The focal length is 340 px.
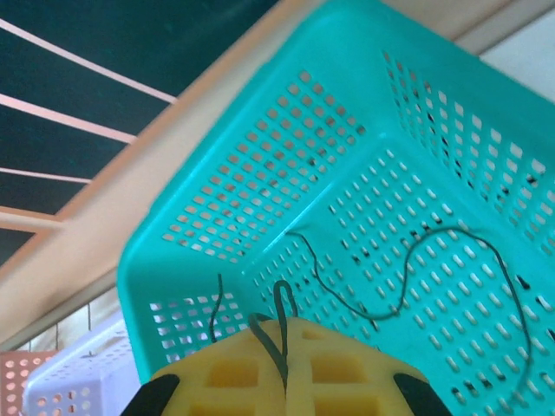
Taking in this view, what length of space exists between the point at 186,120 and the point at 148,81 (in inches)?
1.88

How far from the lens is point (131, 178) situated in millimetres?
327

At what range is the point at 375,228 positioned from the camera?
25.8cm

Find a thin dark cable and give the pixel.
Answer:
[414,246]

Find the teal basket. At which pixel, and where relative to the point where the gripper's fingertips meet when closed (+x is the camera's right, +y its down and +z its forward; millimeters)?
(217, 217), offset (-51, -29, 185)

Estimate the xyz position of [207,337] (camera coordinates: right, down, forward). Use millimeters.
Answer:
(-56, 101, 273)

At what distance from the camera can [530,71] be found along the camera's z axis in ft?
0.732

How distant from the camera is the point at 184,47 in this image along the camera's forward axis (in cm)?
22.4

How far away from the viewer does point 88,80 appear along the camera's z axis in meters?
0.227

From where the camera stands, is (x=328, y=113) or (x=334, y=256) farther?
(x=334, y=256)

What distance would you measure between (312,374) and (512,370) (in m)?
0.189

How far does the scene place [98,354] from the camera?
1.166ft

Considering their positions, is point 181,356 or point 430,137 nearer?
point 430,137

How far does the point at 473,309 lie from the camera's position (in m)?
0.209

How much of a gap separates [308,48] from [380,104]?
6.9 cm

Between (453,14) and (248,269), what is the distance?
26.4cm

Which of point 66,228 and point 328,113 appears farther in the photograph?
point 66,228

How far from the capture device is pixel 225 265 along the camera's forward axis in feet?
1.023

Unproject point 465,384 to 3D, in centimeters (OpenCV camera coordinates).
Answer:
(11.3, 10.4, 20.4)
